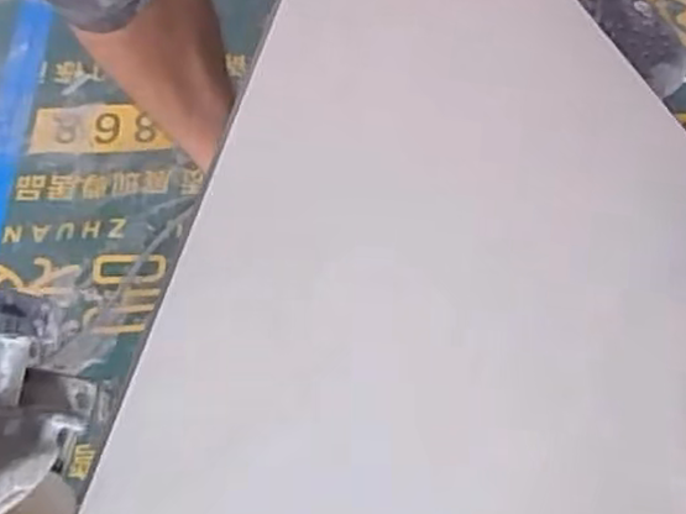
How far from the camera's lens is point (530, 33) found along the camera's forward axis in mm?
722

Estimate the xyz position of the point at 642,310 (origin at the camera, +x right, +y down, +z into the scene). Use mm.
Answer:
(300, 54, 694)

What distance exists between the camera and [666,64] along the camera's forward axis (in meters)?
0.827

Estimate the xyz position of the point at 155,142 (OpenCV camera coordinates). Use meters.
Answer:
(-0.219, -0.142, 0.978)

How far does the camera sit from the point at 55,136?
1012 mm

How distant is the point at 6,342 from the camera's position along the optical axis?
29.2 centimetres

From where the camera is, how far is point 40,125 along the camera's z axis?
102.2 cm

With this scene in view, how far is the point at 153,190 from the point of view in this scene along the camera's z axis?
37.36 inches

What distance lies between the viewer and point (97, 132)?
3.287 feet

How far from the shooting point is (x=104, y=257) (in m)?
0.932

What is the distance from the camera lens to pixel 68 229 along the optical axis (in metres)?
0.957

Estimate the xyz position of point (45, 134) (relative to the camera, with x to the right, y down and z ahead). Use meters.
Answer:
(-0.355, -0.154, 1.015)
